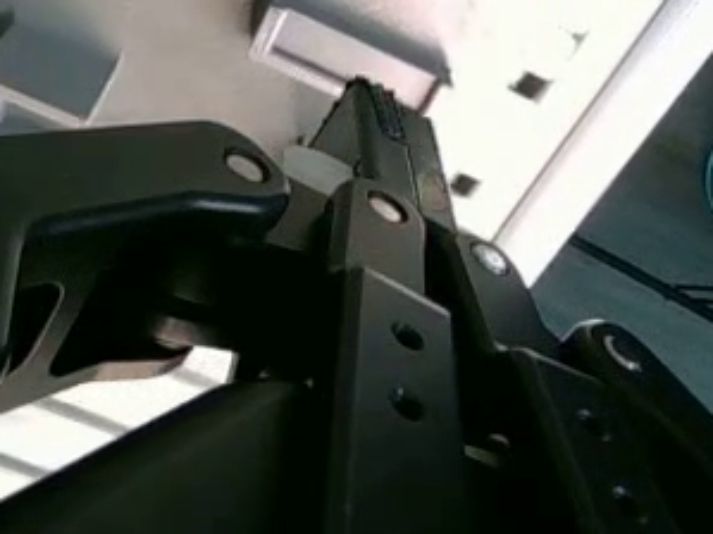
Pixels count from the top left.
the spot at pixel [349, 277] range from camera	4.0 inches
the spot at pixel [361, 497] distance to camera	2.9 inches
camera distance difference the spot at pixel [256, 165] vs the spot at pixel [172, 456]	1.7 inches
